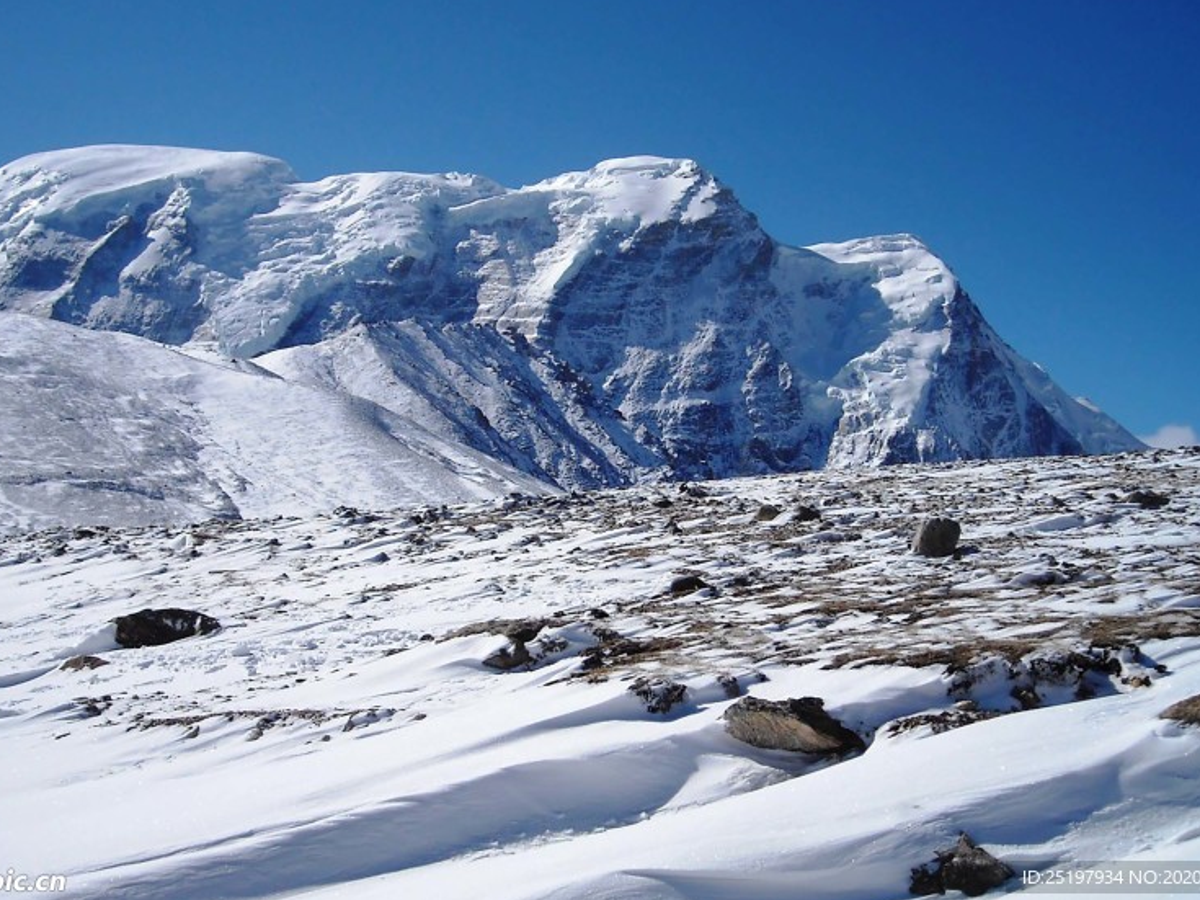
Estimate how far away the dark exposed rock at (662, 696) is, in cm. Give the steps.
Opposite edges: (629, 691), (687, 693)
True span ≈ 38.5 cm
Span in the image = √((687 - 629)² + (693 - 691)²) = 58 px
Focal length ≈ 1030 px
Depth = focal length × true span / span in the image = 1030 × 38.5 / 58 = 683.7 cm
